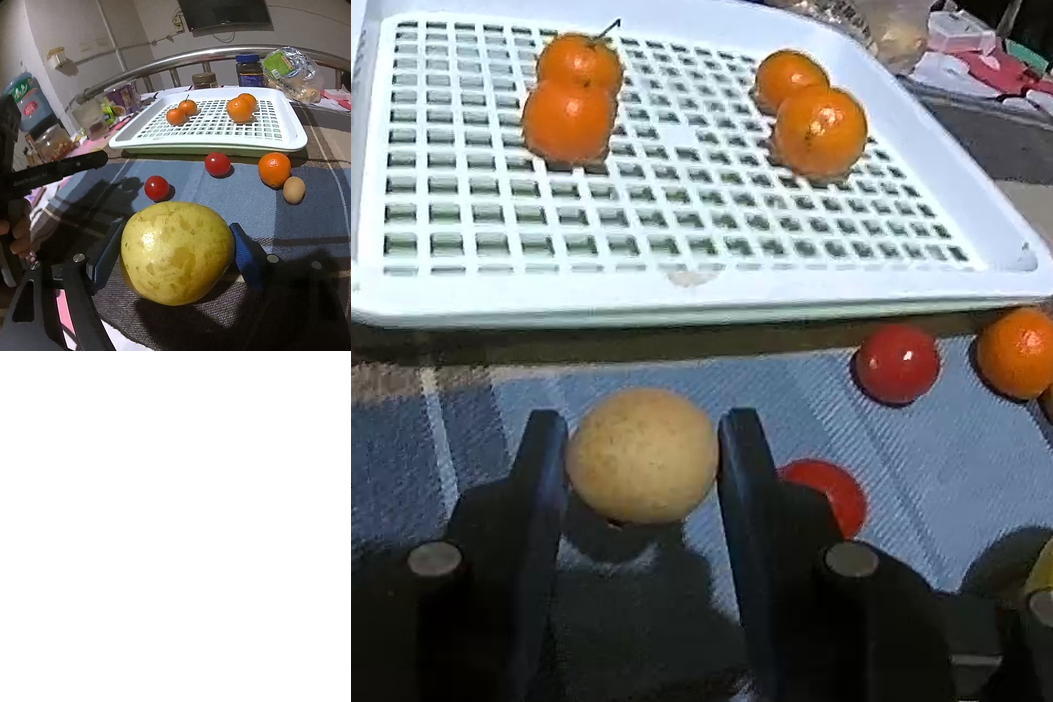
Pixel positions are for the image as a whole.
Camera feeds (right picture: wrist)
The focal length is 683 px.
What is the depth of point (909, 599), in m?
0.069
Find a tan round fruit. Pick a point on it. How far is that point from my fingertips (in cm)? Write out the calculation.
Where the fingertips would meet: at (638, 432), depth ≈ 13.1 cm
Tan round fruit: at (642, 456), depth ≈ 10.8 cm
Ahead = object depth - fingertip depth = 10.8 - 13.1 = -2.3 cm
Right of the fingertips ≈ 0.1 cm
Down from the fingertips ≈ -0.2 cm
Distance = sqrt(ahead^2 + right^2 + down^2) = sqrt((-2.3)^2 + 0.1^2 + (-0.2)^2) = 2.3 cm
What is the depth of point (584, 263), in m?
0.234
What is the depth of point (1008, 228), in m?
0.302
